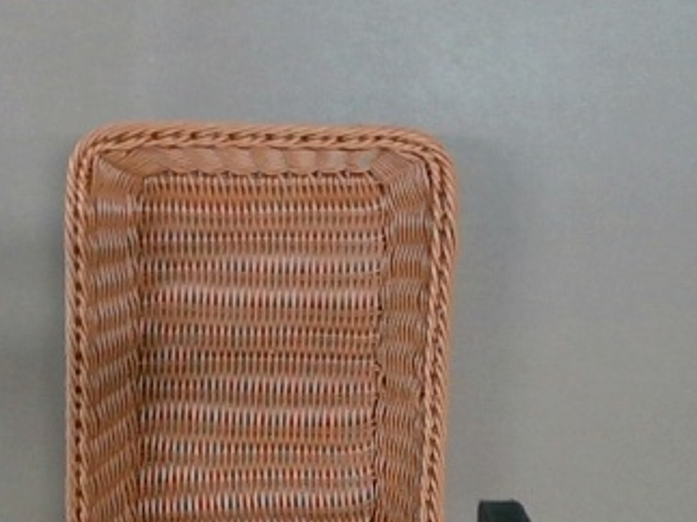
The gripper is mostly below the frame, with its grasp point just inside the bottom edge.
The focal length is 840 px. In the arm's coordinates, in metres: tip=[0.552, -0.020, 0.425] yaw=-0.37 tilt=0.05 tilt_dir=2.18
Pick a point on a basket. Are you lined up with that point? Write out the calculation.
Basket: pixel (262, 266)
Spot straight below the gripper: (293, 248)
Offset right in the image ≈ -0.022 m
Offset up in the image ≈ -0.012 m
Image right, in the arm's axes = (cos(yaw), sin(yaw)) = (cos(-0.37), sin(-0.37)) = (0.932, -0.362)
Image up, in the arm's axes = (-sin(yaw), cos(yaw)) = (0.362, 0.932)
Move = offset right × image right + offset up × image up = -0.022 × (0.932, -0.362) + (-0.012) × (0.362, 0.932) = (-0.025, -0.003) m
Target = tip + move = (0.552, -0.020) + (-0.025, -0.003) = (0.527, -0.023) m
Distance to move = √((-0.025)² + (-0.003)²) = 0.025 m
Lined up (within 0.02 m)? 0.025 ≥ 0.02, so no
